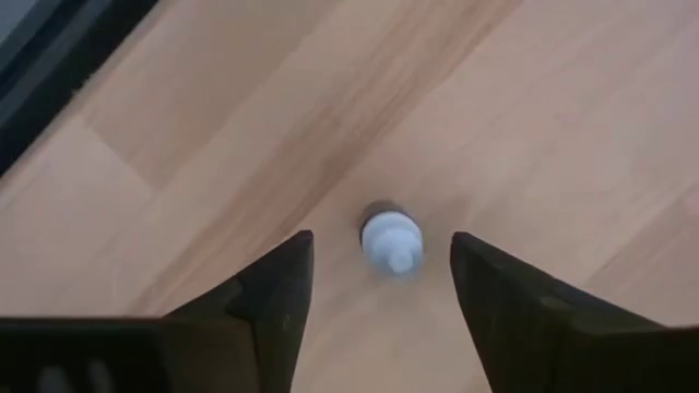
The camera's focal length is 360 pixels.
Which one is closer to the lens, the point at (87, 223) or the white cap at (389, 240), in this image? the white cap at (389, 240)
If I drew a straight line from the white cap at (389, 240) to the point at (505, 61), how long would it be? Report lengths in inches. around 3.0 inches
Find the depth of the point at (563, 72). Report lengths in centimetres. around 12.3 centimetres
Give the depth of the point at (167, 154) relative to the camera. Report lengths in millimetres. around 130 millimetres
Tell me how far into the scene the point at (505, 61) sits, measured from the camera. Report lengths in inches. around 4.8 inches
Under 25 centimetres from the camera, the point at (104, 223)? yep
